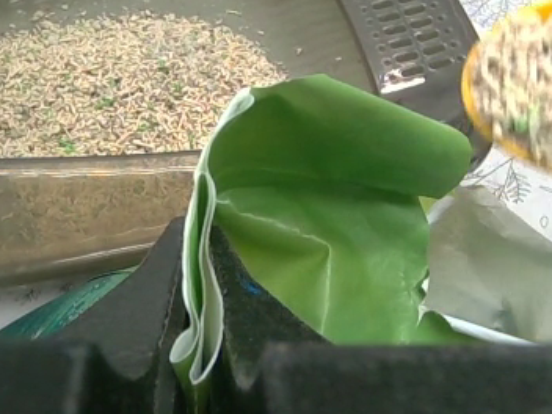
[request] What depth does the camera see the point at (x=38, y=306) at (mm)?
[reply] 322 mm from the camera.
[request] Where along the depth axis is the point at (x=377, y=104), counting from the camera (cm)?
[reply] About 13 cm from the camera.
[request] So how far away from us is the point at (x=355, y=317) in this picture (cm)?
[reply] It's 16 cm away.
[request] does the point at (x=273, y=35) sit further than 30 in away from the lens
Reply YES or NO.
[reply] NO
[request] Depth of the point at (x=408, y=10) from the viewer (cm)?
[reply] I'd say 36 cm.
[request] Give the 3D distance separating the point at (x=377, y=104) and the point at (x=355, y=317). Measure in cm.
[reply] 6 cm
